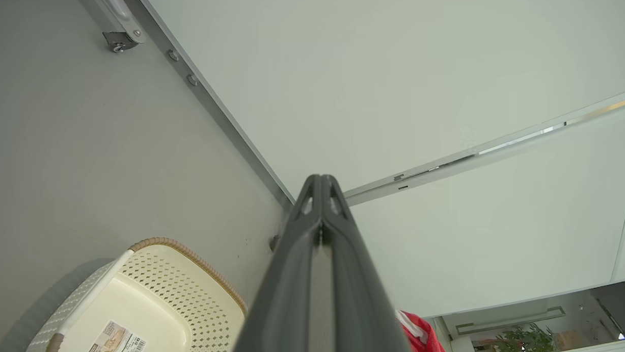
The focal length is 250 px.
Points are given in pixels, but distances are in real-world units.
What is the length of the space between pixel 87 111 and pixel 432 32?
0.799 meters

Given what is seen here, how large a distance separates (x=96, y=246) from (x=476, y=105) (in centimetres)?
95.8

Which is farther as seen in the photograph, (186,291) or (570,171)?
(570,171)

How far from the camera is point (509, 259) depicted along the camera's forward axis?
1.074 m

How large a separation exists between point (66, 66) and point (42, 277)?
0.404 meters

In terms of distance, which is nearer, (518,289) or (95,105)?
(95,105)

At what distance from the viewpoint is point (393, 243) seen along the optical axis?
1082mm

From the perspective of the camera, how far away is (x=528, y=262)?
107.7 cm

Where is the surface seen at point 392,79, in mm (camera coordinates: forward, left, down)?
(682, -223, -267)

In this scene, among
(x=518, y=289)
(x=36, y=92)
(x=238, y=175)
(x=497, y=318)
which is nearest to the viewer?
(x=36, y=92)

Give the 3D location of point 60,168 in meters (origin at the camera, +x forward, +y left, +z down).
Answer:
(0.424, 0.447, -0.014)

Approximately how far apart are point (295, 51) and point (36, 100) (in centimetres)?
54.9

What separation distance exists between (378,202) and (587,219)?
80.9 centimetres

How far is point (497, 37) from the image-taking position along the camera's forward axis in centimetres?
59.1

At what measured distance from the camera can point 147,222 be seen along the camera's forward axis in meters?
0.535

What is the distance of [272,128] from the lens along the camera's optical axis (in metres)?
0.811

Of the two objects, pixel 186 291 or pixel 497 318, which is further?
pixel 497 318

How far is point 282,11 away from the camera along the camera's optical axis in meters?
0.609

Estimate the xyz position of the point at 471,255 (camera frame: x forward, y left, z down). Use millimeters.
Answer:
(1079, -694, 346)

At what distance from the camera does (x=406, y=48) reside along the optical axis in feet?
2.070

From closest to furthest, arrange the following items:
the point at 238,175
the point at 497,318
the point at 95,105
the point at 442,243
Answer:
the point at 95,105
the point at 238,175
the point at 442,243
the point at 497,318

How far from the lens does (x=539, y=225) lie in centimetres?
94.3

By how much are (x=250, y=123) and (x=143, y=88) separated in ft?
0.992
